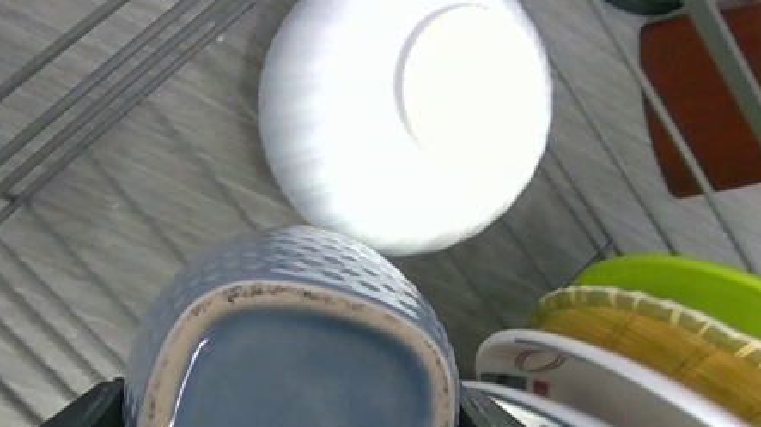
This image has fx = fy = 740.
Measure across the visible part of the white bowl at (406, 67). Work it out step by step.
Physical span: about 10.7 cm
Edge pixels: (272, 45), (540, 155)
Span in pixels = sqrt((540 - 272)^2 + (155 - 45)^2) = 290 px
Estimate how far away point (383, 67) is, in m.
0.247
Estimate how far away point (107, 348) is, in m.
0.307
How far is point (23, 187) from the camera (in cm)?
29.1
